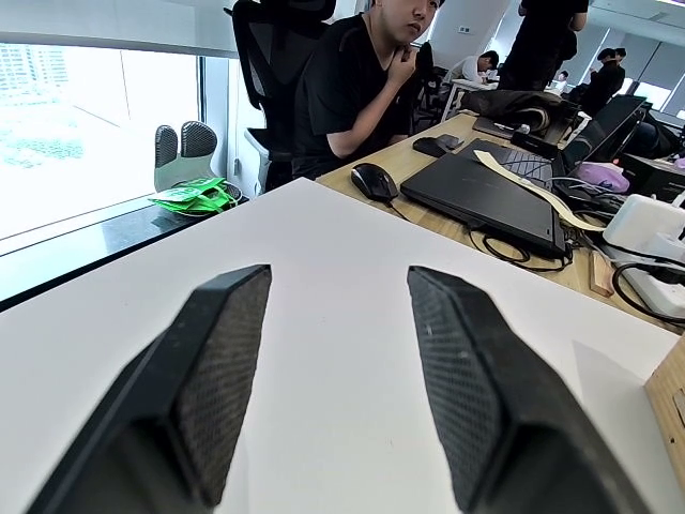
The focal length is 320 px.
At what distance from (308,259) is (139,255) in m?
0.168

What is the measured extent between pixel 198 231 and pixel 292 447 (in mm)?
264

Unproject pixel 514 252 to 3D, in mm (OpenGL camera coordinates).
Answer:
(270, 21, -505)

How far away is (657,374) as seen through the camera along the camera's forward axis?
0.293 meters

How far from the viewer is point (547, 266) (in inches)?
19.27

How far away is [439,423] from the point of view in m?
0.076

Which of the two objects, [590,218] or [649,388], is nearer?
[649,388]

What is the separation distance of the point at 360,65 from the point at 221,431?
1087 mm

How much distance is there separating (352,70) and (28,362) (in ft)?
3.299

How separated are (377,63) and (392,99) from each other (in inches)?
4.45

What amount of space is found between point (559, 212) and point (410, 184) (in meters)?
0.295

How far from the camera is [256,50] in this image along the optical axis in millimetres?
1134

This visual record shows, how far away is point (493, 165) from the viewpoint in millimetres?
803

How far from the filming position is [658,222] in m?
0.479

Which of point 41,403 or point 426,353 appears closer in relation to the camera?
point 426,353

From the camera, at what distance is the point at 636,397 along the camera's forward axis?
29.2 centimetres

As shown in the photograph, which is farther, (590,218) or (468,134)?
(468,134)

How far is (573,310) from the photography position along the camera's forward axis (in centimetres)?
39.1

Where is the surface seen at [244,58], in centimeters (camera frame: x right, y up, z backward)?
(-33.5, 72.6, -114.4)

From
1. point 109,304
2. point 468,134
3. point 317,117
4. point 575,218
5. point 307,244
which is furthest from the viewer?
point 468,134

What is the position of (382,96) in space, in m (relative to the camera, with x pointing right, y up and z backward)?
(0.132, 0.522, -1.010)

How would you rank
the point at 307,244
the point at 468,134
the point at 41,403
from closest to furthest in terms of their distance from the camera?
the point at 41,403
the point at 307,244
the point at 468,134

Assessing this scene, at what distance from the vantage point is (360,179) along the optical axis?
577 millimetres
